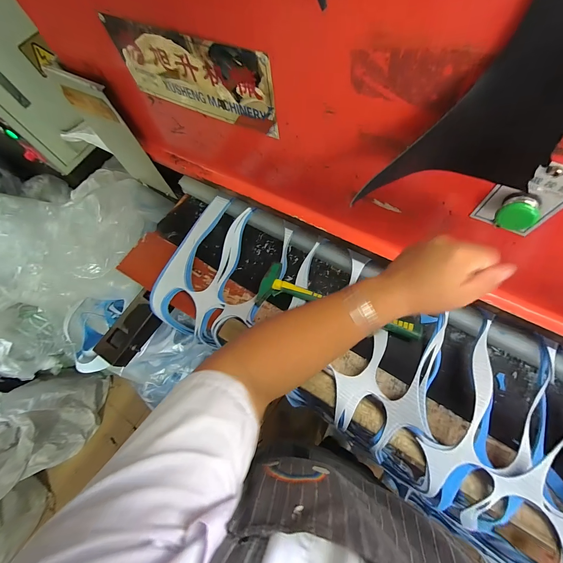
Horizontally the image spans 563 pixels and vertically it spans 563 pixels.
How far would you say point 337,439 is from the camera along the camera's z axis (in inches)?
43.60

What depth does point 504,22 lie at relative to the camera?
18.1cm

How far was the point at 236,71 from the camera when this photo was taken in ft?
1.078

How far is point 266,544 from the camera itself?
0.178m

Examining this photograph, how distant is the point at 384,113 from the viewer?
276 mm

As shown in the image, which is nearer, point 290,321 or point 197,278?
point 290,321

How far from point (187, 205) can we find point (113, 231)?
20.1 centimetres

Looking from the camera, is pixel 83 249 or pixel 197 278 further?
pixel 83 249

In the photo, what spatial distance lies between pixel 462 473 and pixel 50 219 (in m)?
1.113

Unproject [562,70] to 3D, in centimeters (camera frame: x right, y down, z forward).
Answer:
(18.7, -14.0, 17.8)

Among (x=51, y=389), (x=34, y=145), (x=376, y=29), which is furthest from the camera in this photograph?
(x=51, y=389)

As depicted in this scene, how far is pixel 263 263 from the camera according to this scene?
57.7 centimetres

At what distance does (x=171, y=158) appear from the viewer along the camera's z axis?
0.586m

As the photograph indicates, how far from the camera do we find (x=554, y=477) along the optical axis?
37.5 cm

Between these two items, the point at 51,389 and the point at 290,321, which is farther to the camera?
the point at 51,389

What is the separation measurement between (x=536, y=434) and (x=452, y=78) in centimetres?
45.0

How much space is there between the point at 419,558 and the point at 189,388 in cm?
23.5

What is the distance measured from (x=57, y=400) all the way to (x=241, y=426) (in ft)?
4.363

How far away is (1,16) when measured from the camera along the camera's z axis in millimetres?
698

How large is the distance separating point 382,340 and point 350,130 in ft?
1.112

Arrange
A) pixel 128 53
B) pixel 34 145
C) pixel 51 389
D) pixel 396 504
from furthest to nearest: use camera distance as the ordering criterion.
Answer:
pixel 51 389 > pixel 34 145 > pixel 128 53 > pixel 396 504

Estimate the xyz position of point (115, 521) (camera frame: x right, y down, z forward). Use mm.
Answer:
(-97, 140, 156)

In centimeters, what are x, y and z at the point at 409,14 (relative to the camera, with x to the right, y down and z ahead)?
(9.5, -19.9, 20.0)
